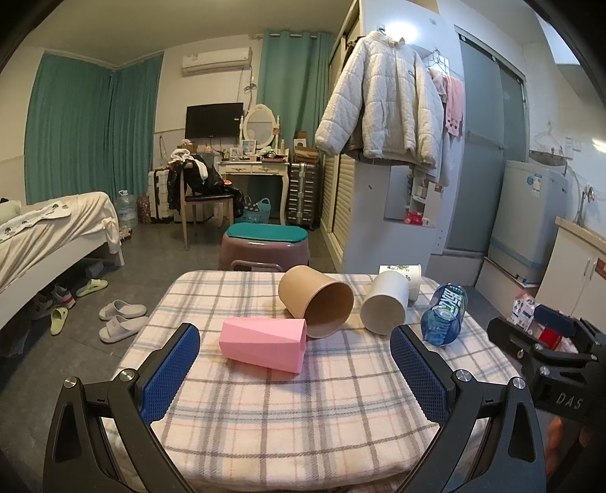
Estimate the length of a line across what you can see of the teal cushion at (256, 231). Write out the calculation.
Real size ≈ 31.3 cm
Edges: (227, 229), (307, 235)
Size in the image = sqrt((307 - 227)^2 + (235 - 229)^2) = 80 px
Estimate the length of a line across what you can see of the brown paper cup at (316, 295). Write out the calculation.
Real size ≈ 11.5 cm
Edges: (294, 267), (340, 326)
Size in the image = sqrt((340 - 294)^2 + (326 - 267)^2) = 75 px
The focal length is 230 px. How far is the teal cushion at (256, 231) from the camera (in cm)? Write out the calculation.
Distance = focal length * real size / size in the image = 230 * 31.3 / 80 = 90.0 cm
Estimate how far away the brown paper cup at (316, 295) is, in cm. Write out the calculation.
Distance = focal length * real size / size in the image = 230 * 11.5 / 75 = 35.3 cm
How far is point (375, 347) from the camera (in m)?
0.305
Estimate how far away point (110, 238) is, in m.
1.261
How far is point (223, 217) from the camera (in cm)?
269.6
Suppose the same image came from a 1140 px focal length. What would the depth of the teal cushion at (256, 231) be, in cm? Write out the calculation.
Distance = focal length * real size / size in the image = 1140 * 31.3 / 80 = 446.0 cm
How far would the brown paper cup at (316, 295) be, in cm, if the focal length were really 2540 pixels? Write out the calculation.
Distance = focal length * real size / size in the image = 2540 * 11.5 / 75 = 389.5 cm
